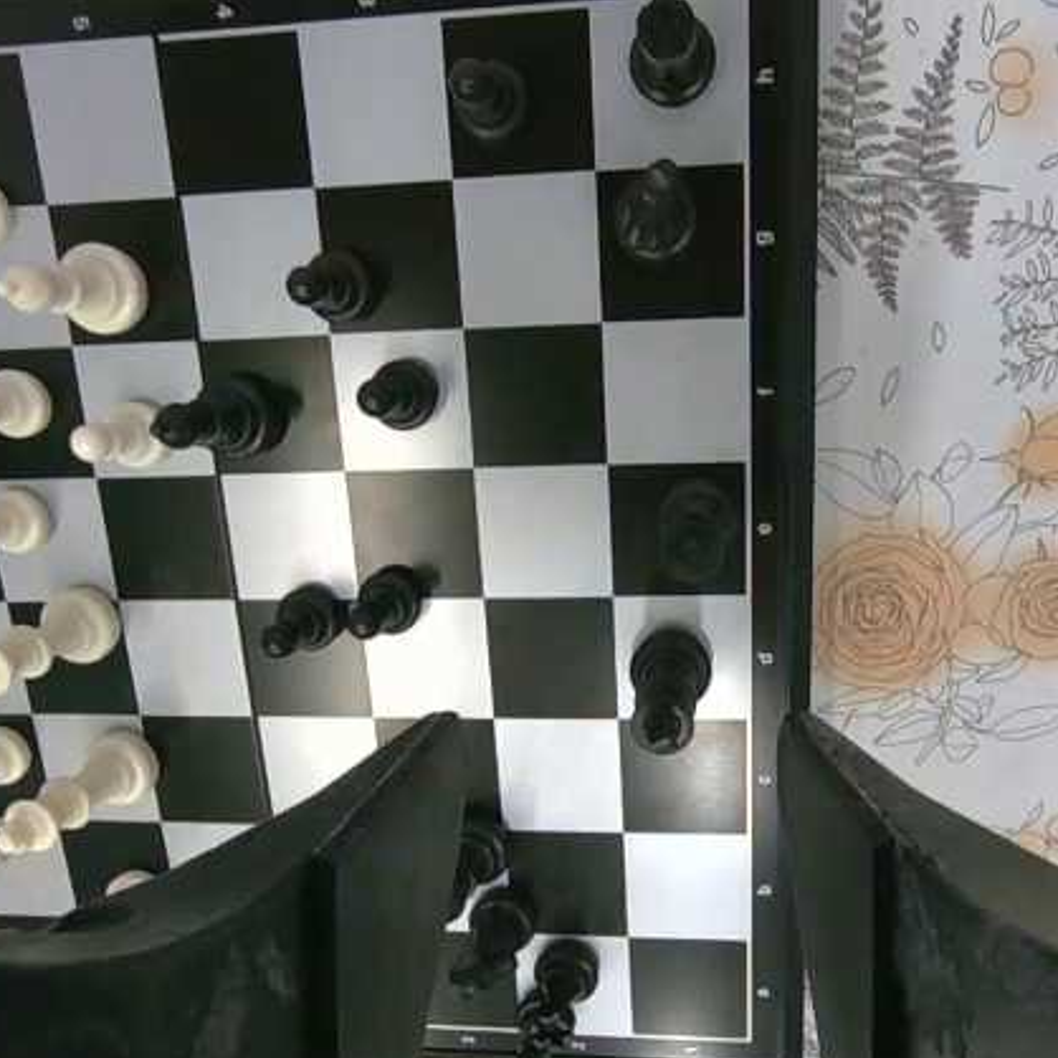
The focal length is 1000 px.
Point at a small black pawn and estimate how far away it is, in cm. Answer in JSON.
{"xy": [398, 396], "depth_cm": 22.0}
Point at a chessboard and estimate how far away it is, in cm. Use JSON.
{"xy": [206, 137], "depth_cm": 21.8}
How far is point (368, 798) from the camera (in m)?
0.108
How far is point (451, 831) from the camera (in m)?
0.143
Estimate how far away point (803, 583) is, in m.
0.234
